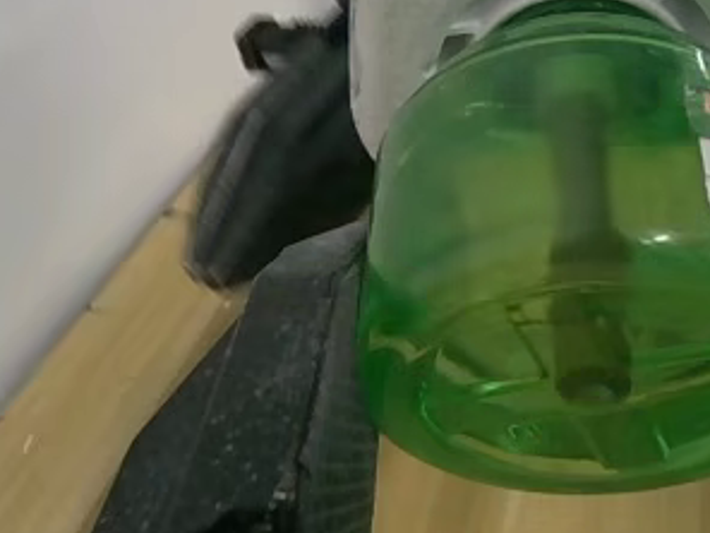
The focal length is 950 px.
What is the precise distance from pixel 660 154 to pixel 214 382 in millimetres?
38

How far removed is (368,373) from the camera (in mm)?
80

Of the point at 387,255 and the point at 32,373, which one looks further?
the point at 32,373

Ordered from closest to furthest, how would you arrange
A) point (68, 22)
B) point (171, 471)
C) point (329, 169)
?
point (171, 471) → point (329, 169) → point (68, 22)

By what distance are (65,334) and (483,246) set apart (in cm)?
38.8

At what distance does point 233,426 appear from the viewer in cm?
6.8

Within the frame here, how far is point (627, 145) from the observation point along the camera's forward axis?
74 mm

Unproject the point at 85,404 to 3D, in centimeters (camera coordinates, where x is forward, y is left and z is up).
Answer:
(39.1, 10.2, -5.2)

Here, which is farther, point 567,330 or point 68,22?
point 68,22

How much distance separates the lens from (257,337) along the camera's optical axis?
77 mm

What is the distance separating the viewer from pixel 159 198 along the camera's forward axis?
19.55 inches

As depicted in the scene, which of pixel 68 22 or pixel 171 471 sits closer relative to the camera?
pixel 171 471

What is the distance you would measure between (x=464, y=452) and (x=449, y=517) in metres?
0.26

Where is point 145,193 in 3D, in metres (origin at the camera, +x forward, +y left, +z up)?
(0.483, 0.100, 0.037)

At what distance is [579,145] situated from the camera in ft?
0.25

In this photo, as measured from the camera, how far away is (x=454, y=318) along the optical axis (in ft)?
0.24

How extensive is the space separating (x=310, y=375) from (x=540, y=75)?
3.3 cm

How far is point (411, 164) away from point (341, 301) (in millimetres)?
13

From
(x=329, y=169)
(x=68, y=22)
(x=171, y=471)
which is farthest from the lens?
(x=68, y=22)

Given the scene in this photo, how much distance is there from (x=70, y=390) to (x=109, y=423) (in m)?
0.03

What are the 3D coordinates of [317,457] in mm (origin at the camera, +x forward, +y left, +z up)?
(67, 2, -13)

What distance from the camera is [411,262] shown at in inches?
2.98

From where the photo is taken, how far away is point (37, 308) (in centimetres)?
41.3
